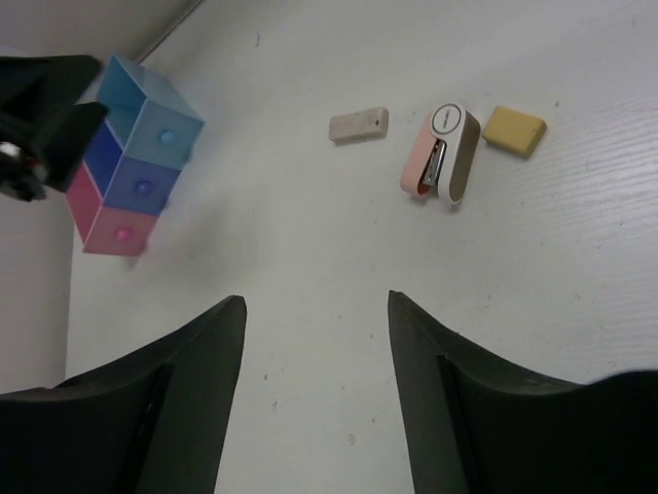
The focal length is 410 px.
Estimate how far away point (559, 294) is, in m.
0.238
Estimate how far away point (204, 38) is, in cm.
53.4
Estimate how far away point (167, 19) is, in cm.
64.3
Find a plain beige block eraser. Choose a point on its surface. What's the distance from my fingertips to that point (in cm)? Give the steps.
Where the fingertips would meet: pixel (316, 302), depth ≈ 14.9 cm
Plain beige block eraser: pixel (512, 131), depth ≈ 25.3 cm
Forward = object depth - fingertip depth = 25.3 - 14.9 = 10.4 cm
Right of the fingertips ≈ 11.9 cm
Down from the fingertips ≈ -9.4 cm
Straight-line distance = √(forward² + right² + down²) = √(10.4² + 11.9² + (-9.4)²) = 18.4 cm
